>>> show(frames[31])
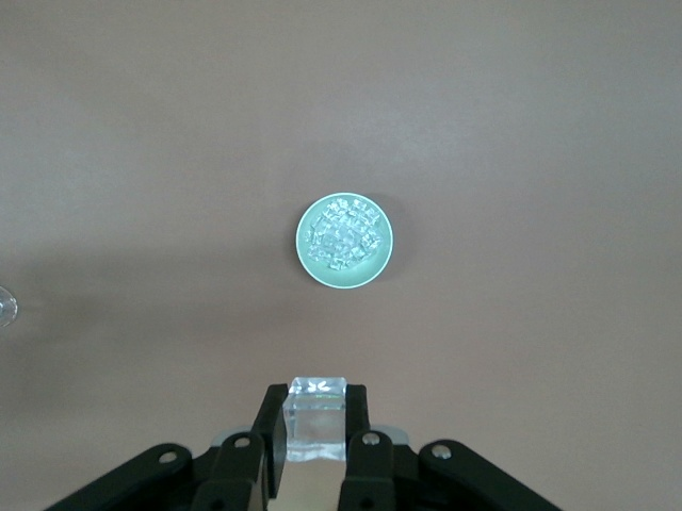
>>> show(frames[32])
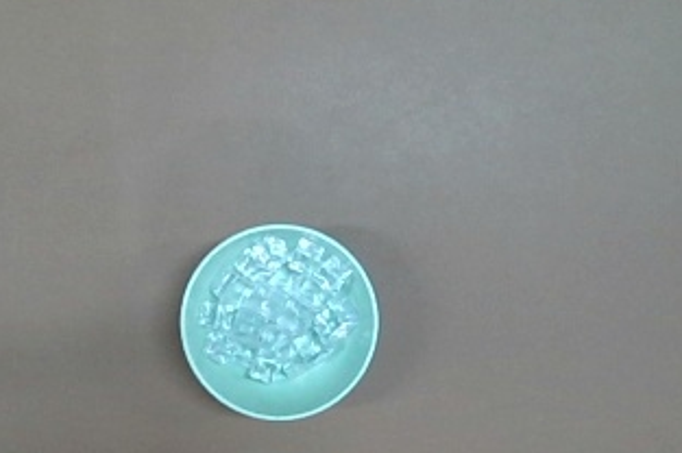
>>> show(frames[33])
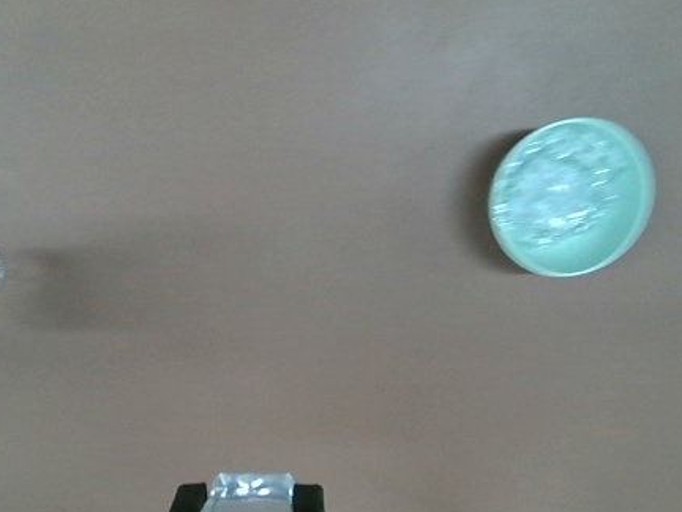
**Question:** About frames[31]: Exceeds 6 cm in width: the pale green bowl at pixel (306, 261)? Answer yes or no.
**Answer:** Yes

